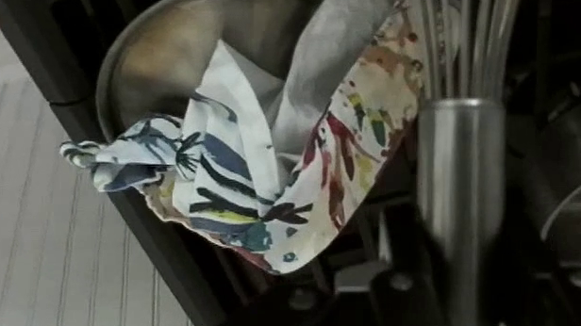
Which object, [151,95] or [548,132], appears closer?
[151,95]

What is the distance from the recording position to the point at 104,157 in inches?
16.68

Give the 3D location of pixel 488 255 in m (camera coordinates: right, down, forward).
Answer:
(0.044, 0.021, 0.152)

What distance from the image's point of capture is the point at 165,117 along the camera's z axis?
17.48 inches

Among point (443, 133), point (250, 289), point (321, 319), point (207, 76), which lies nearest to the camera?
point (321, 319)

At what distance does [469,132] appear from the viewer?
14.8 centimetres

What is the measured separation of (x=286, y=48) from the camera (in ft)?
1.452

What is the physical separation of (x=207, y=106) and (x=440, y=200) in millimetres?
273

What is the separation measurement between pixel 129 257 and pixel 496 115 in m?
0.917

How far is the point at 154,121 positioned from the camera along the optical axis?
0.443 m

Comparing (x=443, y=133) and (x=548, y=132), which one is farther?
(x=548, y=132)

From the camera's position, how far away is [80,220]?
109.0 centimetres

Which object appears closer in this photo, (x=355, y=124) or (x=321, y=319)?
(x=321, y=319)

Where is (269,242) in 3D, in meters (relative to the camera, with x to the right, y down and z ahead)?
(-0.012, 0.045, 0.391)

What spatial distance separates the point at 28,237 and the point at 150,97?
0.711 m

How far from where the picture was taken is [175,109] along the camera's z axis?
47.2cm

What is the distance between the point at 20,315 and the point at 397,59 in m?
0.768

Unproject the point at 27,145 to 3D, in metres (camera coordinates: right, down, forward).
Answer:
(-0.463, -0.031, 1.256)

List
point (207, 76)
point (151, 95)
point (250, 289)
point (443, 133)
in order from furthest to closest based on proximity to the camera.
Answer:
point (250, 289) > point (151, 95) > point (207, 76) > point (443, 133)

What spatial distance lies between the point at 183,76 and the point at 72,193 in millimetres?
751

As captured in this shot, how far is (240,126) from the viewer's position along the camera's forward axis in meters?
0.399

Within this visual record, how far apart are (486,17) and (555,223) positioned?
473 mm

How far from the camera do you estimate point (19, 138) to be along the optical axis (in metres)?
1.273
